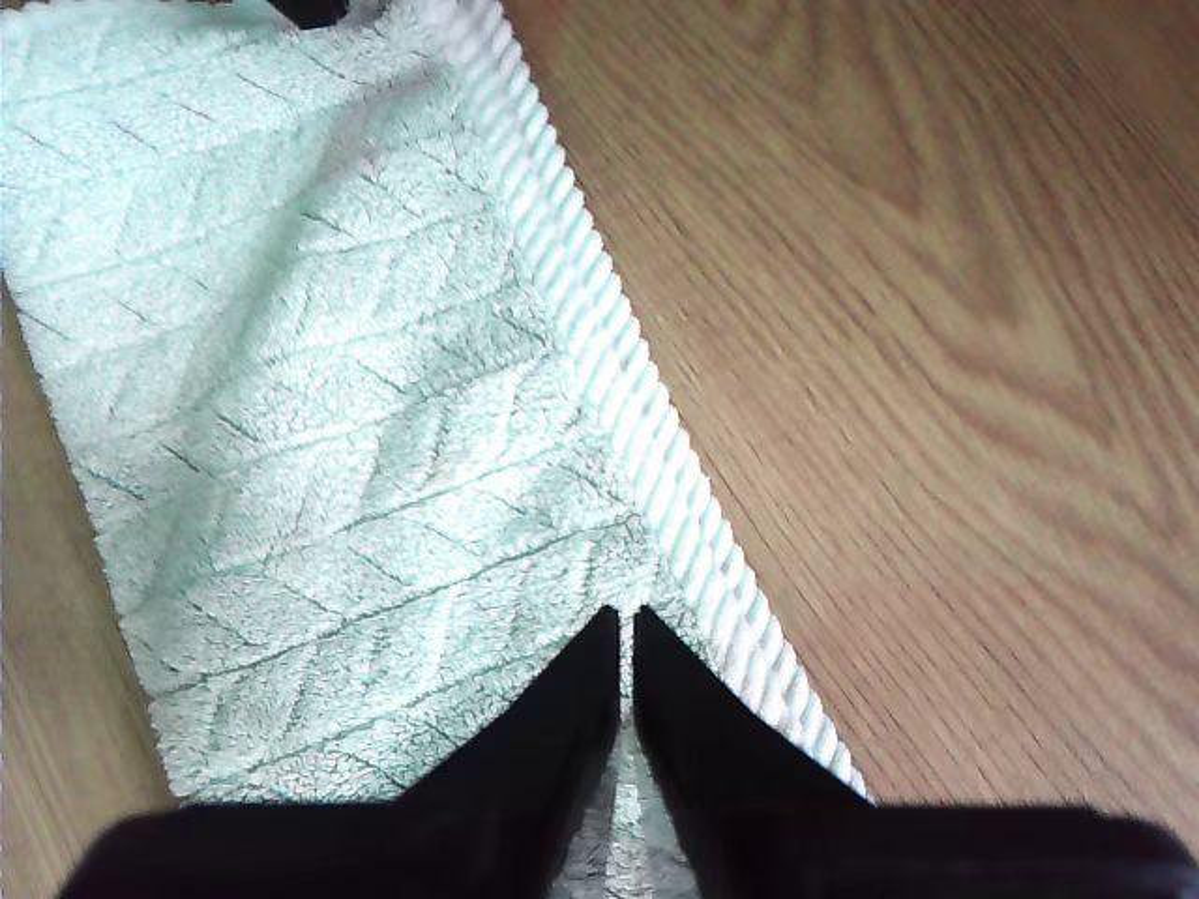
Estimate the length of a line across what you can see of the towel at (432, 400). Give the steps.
Actual span ~ 13.8 cm
Endpoints: (88, 513), (638, 334)
Span in the image = sqrt((638 - 88)**2 + (513 - 334)**2) = 578 px
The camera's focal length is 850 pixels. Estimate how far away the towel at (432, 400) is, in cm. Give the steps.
Distance from the camera = focal length * actual span / span in the image = 850 * 13.8 / 578 = 20.3 cm
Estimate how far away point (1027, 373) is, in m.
0.201
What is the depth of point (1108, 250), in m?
0.204
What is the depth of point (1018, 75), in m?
0.212
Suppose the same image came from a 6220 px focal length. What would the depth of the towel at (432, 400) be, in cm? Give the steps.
Distance from the camera = focal length * actual span / span in the image = 6220 * 13.8 / 578 = 148.5 cm
